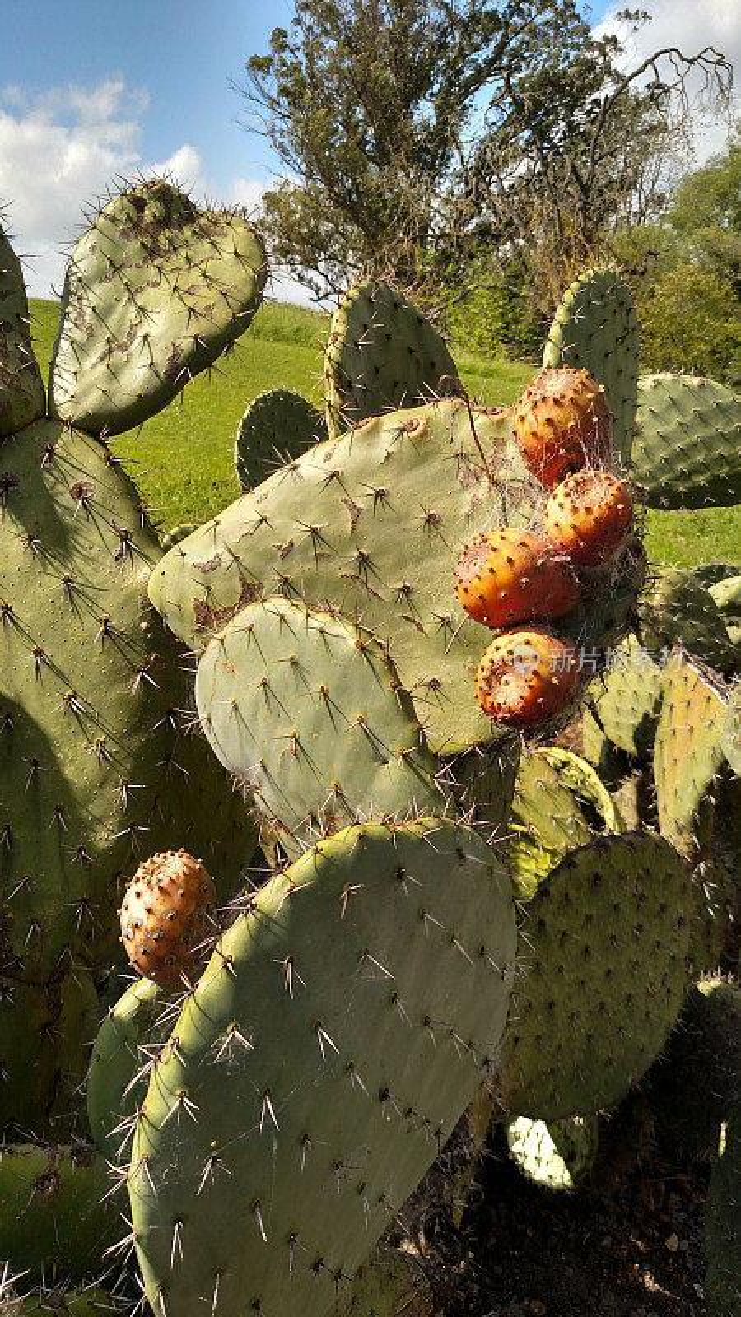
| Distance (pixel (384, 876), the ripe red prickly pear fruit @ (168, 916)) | 13 centimeters. |
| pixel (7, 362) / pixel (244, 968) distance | 53 centimeters. |
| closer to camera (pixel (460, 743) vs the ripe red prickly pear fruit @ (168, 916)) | The ripe red prickly pear fruit @ (168, 916). |
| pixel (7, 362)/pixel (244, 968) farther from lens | Pixel (7, 362). |
